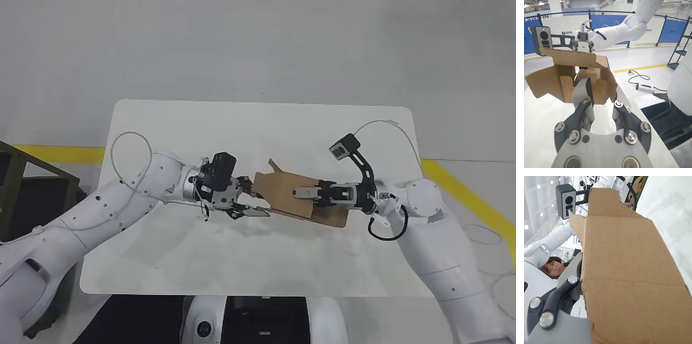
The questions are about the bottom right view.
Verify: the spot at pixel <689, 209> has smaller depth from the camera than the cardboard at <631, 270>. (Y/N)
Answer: N
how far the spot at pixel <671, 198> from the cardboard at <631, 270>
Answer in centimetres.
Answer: 38.4 cm
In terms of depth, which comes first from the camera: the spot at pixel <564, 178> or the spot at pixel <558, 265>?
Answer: The spot at pixel <558, 265>
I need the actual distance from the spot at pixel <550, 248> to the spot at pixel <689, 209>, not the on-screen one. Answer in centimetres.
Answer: 56.4 cm
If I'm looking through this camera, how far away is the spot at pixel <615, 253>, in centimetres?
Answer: 8.5 cm
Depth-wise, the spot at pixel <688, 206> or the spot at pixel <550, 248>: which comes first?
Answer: The spot at pixel <688, 206>
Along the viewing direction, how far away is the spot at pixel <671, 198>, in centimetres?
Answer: 33.3 cm
